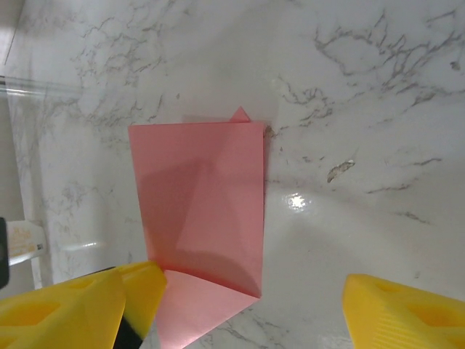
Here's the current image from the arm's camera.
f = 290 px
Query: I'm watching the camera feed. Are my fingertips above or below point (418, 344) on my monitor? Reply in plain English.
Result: The fingertips appear above point (418, 344) in the photo.
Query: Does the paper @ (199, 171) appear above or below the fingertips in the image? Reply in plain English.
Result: In the image, the paper @ (199, 171) is above the fingertips.
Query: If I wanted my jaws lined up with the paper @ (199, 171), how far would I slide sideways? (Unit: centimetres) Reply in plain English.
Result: The sideways correction needed to align the end effector with the paper @ (199, 171) is 2.3 centimeters left.
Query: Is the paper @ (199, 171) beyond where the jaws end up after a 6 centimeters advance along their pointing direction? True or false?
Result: true
